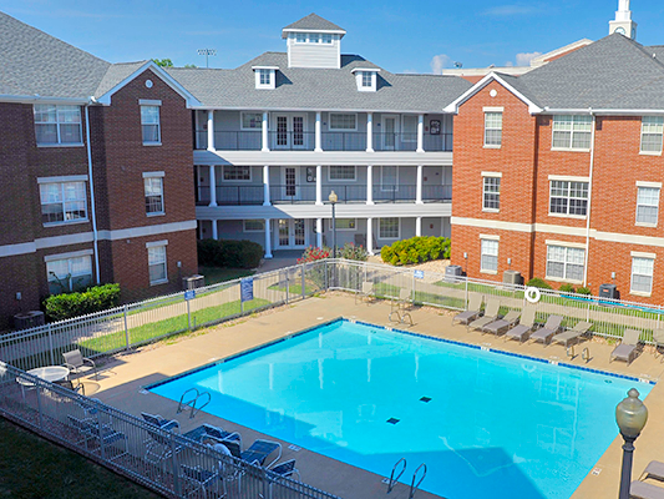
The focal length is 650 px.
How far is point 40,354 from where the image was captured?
19702mm

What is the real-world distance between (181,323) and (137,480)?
444 inches

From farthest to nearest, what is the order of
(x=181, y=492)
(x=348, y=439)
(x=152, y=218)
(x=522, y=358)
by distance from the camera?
(x=152, y=218) → (x=522, y=358) → (x=348, y=439) → (x=181, y=492)

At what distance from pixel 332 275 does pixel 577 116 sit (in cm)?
1283

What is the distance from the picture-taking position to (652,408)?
16.8 m

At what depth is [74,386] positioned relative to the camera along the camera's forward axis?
18.6 metres

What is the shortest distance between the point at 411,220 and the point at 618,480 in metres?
29.3

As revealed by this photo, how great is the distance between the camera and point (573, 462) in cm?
1477

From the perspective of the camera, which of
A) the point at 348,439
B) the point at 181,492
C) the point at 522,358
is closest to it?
the point at 181,492

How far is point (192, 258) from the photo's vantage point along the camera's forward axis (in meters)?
30.4

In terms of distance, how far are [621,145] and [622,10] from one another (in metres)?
17.6

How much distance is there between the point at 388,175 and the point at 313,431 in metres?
26.6

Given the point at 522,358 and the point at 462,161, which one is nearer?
the point at 522,358

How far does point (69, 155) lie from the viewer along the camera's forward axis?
83.8 feet

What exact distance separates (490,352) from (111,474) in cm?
1320

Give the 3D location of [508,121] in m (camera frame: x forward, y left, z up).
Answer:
(29.17, -8.01, 5.78)

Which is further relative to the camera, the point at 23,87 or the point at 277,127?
the point at 277,127

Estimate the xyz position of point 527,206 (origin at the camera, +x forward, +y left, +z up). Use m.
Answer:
(29.03, -8.82, 1.94)

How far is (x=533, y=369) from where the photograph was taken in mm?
20724

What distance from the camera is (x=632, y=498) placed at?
12.4 m

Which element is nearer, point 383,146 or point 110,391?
point 110,391

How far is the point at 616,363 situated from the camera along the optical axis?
20.2 meters

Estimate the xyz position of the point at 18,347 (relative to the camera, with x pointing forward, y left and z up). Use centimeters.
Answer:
(1905, 910, -284)
